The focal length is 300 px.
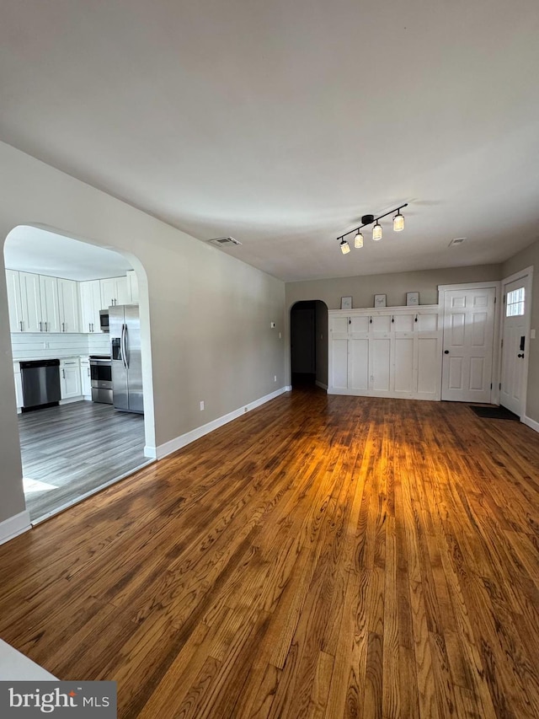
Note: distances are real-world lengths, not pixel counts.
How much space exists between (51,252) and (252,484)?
4199 mm

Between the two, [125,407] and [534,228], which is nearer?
[534,228]

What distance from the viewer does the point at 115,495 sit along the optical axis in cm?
252

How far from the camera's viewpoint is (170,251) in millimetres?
3350

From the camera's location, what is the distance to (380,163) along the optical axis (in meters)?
2.21

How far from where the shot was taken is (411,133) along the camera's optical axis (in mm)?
1867

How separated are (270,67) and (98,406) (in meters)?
5.90

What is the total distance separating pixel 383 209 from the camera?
119 inches

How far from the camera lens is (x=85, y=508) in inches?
91.4

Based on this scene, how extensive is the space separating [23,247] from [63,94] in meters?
3.31

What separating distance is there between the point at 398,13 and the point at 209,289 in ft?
10.5

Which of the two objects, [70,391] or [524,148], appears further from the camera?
[70,391]

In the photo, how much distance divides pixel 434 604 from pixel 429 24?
255 centimetres

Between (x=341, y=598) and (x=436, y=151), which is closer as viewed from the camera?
(x=341, y=598)

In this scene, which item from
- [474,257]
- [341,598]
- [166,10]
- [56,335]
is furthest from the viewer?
[56,335]

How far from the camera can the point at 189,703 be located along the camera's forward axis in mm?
1065

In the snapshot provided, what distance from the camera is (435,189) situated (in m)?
2.59

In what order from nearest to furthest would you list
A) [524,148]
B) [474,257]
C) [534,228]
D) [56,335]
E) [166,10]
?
[166,10]
[524,148]
[534,228]
[474,257]
[56,335]

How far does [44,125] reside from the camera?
1.74m

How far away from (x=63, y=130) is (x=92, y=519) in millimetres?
2550

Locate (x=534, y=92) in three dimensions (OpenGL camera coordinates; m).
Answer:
(1.36, 1.38, -1.55)

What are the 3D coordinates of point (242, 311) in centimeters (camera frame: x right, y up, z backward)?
(-44, 80, -500)

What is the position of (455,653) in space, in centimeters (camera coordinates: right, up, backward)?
(76, -120, -123)
